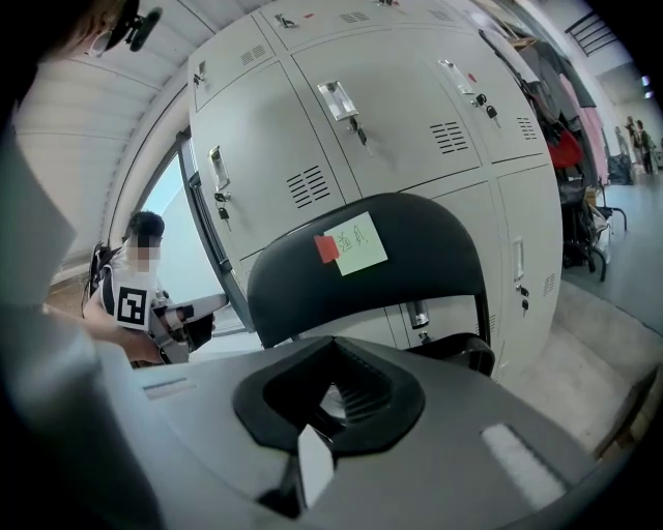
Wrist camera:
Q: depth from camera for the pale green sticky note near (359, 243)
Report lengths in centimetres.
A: 23.0
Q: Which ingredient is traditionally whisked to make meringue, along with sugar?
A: Egg whites
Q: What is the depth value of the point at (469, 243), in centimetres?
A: 19.4
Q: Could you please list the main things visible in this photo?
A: The photo shows metal lockers with keys, a chair bearing a sticky note, a person near a window, and clothes hanging on the right.
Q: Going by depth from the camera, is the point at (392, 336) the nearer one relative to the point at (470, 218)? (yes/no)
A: No
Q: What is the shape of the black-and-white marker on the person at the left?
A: The marker is square.
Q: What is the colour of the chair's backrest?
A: The chair's backrest is black.
